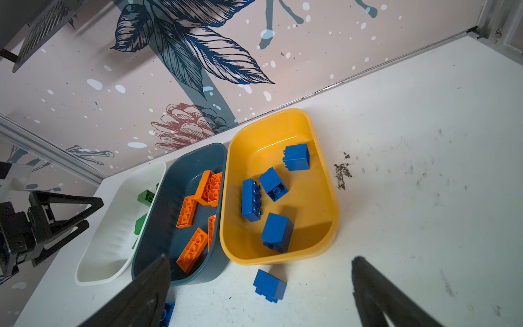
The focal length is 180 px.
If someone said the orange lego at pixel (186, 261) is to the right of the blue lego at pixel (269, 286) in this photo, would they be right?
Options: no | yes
no
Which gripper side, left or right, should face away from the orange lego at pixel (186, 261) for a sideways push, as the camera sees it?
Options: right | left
right
